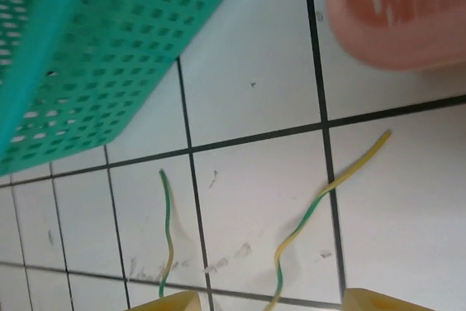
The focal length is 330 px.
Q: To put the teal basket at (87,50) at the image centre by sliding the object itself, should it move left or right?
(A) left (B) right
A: (B) right
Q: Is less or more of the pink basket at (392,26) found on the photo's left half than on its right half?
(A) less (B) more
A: (A) less
